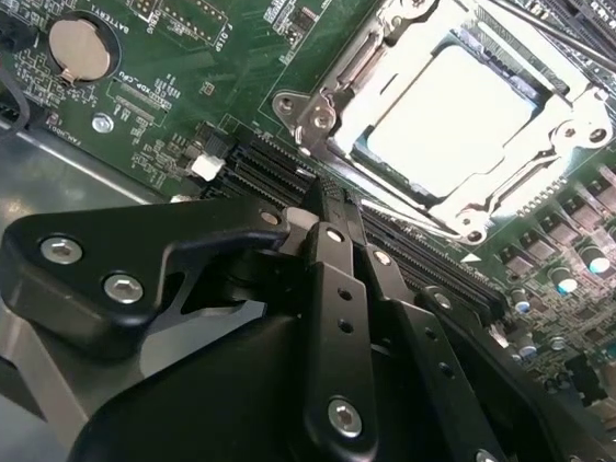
measured depth of the cpu near (451, 116): 14.4 cm
3D dist pixel (470, 141) to the cpu near (451, 116): 1.2 cm
pixel (470, 141) z distance from camera: 14.9 cm
camera proximity pixel (555, 195) vs pixel (588, 355): pixel (555, 195)
